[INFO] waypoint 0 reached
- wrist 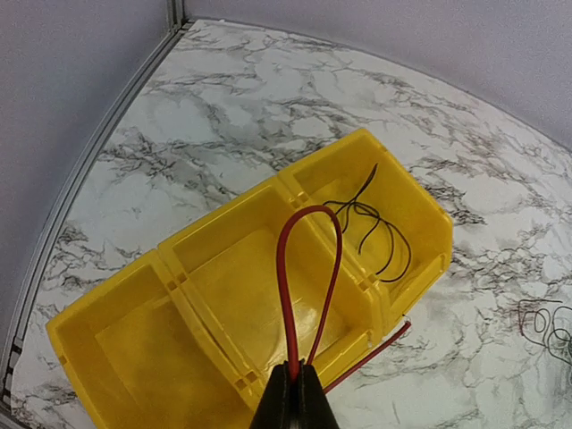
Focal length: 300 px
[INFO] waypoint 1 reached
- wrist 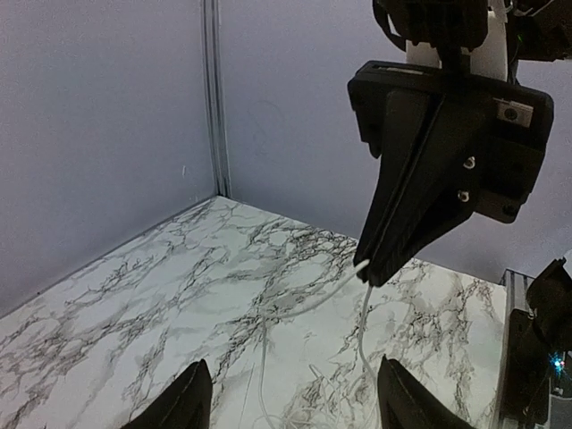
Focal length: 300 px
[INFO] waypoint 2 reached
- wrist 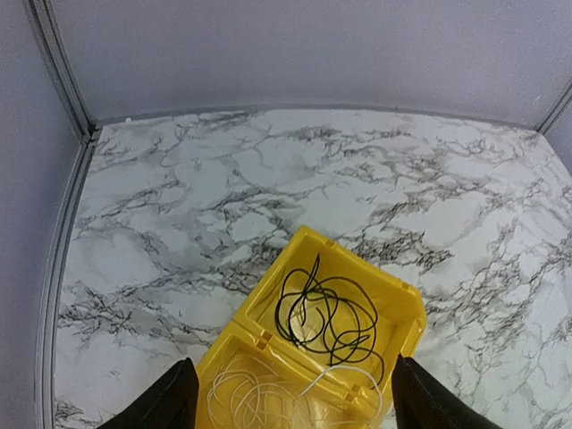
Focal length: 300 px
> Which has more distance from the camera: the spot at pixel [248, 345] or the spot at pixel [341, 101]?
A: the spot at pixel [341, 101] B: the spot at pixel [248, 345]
A: the spot at pixel [341, 101]
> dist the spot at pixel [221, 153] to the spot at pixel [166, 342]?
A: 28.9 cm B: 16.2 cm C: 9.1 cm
A: 28.9 cm
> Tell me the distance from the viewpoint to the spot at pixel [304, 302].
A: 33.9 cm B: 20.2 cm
A: 33.9 cm
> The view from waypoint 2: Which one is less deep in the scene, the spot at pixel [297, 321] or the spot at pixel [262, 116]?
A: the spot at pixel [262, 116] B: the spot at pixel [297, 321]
B: the spot at pixel [297, 321]
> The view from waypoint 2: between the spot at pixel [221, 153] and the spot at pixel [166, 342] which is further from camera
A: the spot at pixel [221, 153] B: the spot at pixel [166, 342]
A: the spot at pixel [221, 153]
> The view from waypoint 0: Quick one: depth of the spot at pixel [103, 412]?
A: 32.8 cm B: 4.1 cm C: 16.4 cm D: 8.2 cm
C: 16.4 cm
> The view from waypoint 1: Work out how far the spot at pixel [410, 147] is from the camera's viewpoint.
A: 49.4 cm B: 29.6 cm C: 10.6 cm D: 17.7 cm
C: 10.6 cm
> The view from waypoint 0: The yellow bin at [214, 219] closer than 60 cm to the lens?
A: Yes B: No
A: Yes
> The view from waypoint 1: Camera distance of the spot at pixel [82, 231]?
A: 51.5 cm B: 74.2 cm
A: 51.5 cm
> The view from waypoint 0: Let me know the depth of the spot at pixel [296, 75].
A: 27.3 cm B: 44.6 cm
B: 44.6 cm
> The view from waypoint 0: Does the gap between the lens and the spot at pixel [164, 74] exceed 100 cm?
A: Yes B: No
B: No
